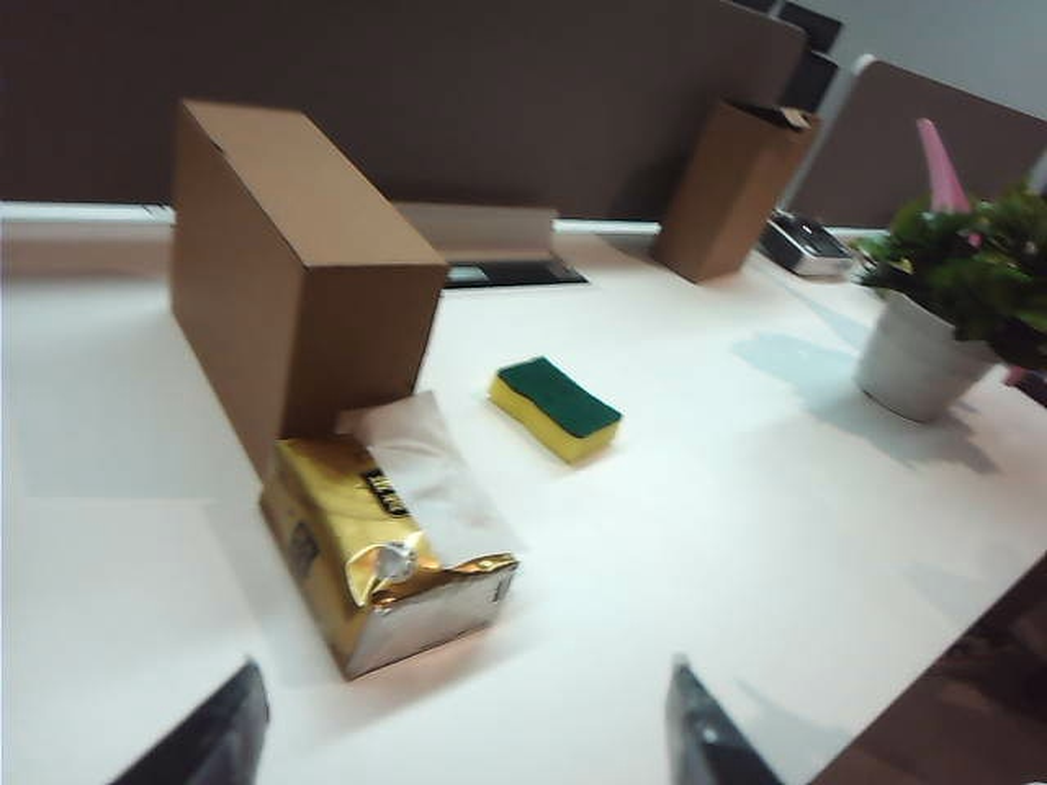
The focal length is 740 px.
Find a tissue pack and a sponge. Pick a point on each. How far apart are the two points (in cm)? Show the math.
Tissue pack: at (386, 604), depth ≈ 37.8 cm
Sponge: at (568, 421), depth ≈ 62.1 cm
Offset across the image ≈ 13.3 cm
Depth offset = 62.1 - 37.8 = 24.3 cm
Distance = √(offset across the image² + depth offset²) = √(13.3² + 24.3²) = 27.7 cm
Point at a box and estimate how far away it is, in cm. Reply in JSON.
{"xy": [306, 285], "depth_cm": 39.6}
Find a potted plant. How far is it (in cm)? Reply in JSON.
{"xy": [961, 265], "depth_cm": 79.5}
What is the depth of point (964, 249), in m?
0.852
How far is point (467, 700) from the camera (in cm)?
41.1
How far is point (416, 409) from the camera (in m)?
0.491
